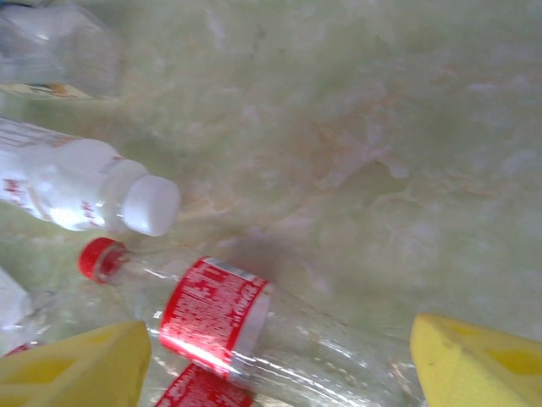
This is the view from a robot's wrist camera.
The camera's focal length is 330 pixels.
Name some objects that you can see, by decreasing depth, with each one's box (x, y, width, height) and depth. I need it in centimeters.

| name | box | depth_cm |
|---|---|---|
| clear plastic bottle | [0, 4, 120, 95] | 24.6 |
| clear plastic bottle | [0, 283, 262, 124] | 24.3 |
| white plastic bottle | [0, 118, 180, 118] | 21.4 |
| clear plastic bottle | [80, 238, 343, 169] | 17.7 |

